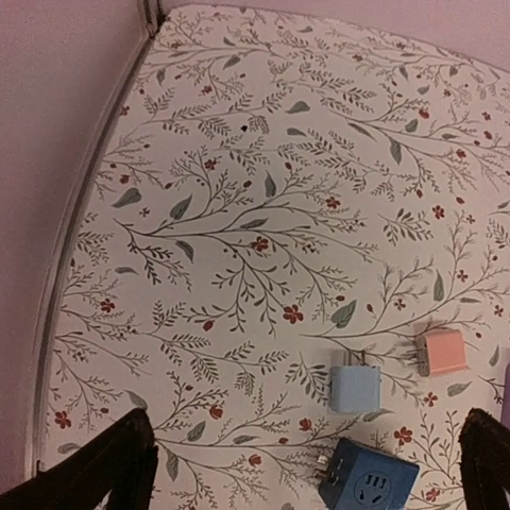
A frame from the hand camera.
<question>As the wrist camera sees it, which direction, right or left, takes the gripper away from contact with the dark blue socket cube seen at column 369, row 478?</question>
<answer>left</answer>
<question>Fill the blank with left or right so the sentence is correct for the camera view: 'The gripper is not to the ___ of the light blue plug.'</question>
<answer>right</answer>
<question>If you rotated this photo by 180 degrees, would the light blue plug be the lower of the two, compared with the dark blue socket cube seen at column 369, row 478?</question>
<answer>yes</answer>
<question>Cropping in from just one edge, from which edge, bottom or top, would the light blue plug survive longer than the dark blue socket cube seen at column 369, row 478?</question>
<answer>bottom</answer>
